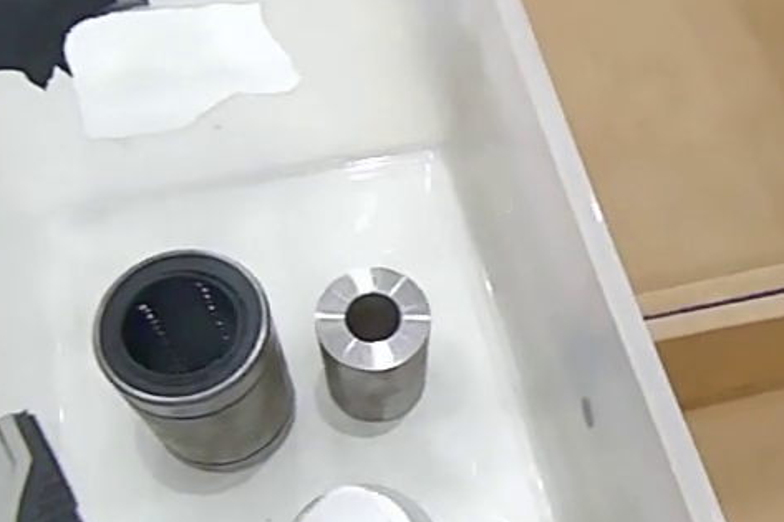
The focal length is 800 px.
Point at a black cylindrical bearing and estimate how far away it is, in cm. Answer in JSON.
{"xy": [183, 314], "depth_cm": 26.0}
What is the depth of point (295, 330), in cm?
31.3
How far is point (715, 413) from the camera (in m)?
0.31
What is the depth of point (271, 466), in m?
0.29
